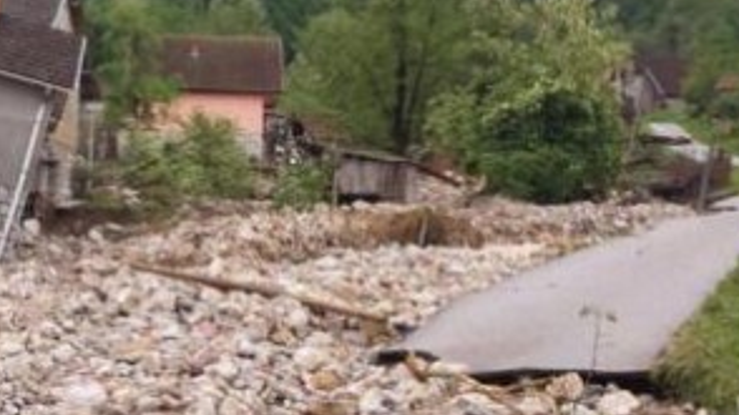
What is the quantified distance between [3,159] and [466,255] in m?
8.18

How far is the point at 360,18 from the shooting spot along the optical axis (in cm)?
4561

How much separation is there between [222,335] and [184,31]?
56361 millimetres

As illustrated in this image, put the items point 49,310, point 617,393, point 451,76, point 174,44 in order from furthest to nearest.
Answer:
point 174,44, point 451,76, point 49,310, point 617,393

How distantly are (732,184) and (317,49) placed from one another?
12.8m

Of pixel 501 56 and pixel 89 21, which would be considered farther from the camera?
pixel 89 21

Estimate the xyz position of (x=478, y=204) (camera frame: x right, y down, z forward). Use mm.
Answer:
(2526, -64, 36113)

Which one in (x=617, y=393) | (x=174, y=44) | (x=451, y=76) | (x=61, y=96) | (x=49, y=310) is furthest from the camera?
(x=174, y=44)

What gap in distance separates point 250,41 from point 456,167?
46.4 ft

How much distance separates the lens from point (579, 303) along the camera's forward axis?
61.5 feet

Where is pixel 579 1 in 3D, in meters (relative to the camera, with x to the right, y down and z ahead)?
(6.68, -6.57, 49.53)

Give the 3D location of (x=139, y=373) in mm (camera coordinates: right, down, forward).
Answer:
(-2390, 1723, 16074)

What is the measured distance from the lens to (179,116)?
168 feet

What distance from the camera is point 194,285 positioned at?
21231 mm

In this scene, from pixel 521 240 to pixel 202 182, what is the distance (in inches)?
372

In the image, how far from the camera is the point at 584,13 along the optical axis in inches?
1945

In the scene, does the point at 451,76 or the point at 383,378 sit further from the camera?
the point at 451,76

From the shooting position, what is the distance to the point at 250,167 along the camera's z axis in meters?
39.5

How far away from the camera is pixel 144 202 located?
33.1 m

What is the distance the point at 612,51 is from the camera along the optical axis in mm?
49336

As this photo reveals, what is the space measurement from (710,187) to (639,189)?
198cm

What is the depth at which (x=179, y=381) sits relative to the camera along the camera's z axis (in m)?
15.7

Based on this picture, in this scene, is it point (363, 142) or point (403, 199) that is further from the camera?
point (363, 142)
